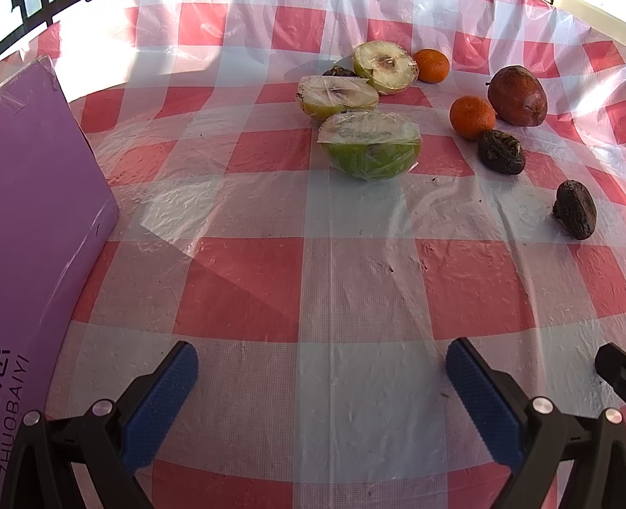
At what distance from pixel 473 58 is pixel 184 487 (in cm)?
47.4

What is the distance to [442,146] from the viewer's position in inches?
8.13

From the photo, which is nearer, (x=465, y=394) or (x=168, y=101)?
(x=465, y=394)

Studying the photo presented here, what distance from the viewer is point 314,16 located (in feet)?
0.85

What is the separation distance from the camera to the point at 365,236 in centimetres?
15.2

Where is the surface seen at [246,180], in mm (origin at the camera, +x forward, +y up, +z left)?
(185, 47, 43)

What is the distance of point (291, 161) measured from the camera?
19.4 cm

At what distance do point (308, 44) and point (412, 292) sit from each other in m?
0.30

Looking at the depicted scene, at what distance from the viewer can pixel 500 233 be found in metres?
0.15

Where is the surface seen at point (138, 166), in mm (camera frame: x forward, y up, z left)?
(208, 72, 143)

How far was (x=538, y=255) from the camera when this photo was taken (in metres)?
0.14

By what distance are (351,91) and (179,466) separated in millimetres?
253

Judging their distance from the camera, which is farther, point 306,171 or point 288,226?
point 306,171

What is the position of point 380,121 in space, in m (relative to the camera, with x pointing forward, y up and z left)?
(0.161, 0.078, -0.039)

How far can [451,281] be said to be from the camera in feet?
0.44

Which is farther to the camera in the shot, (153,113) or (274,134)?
(153,113)

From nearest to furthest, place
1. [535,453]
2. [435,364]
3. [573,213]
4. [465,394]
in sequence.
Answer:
[535,453] → [465,394] → [435,364] → [573,213]

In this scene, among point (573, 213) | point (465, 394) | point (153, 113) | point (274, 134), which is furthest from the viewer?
point (153, 113)

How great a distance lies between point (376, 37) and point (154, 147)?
0.895 ft

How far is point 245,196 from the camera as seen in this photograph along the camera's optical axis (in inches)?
6.89

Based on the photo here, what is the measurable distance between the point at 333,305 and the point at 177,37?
1.136 feet

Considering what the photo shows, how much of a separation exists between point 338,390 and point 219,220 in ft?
0.36

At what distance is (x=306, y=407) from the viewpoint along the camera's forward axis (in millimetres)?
103
